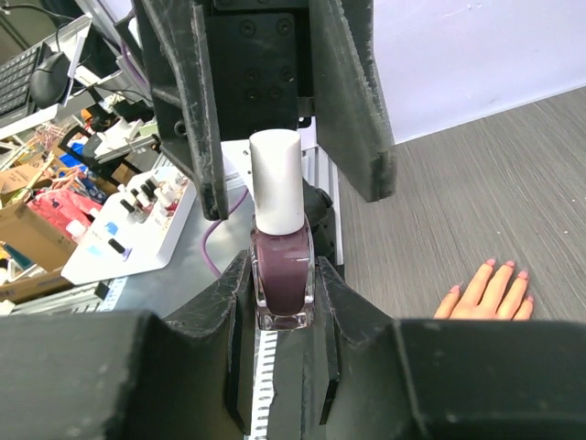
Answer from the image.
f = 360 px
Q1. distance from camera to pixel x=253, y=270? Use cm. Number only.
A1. 11.8

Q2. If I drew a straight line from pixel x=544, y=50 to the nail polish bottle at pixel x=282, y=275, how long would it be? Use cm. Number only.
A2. 74.8

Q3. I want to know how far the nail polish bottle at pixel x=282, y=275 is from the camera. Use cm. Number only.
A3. 11.2

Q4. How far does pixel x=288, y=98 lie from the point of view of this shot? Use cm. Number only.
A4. 16.0

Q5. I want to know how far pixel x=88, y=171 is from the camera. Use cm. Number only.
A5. 274.3

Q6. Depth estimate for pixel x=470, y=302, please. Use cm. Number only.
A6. 40.0

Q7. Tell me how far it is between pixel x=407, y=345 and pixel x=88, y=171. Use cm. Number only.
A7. 317.0

